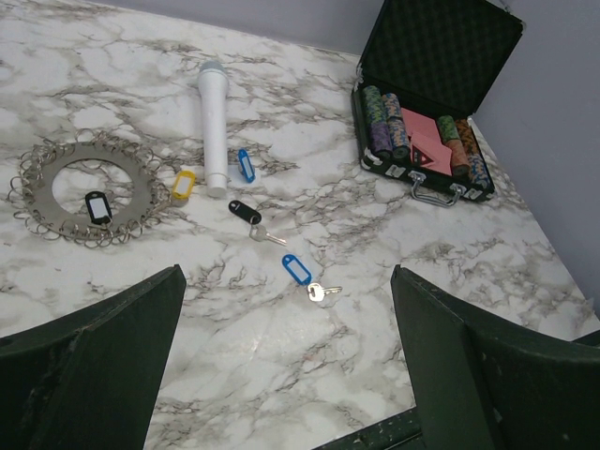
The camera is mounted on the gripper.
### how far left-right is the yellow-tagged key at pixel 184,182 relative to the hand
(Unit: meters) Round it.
Left 0.15 m

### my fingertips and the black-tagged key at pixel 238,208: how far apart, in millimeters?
362 mm

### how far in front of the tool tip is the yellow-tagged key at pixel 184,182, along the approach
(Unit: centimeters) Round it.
28 cm

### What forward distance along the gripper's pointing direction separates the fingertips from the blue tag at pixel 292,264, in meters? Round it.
0.20 m

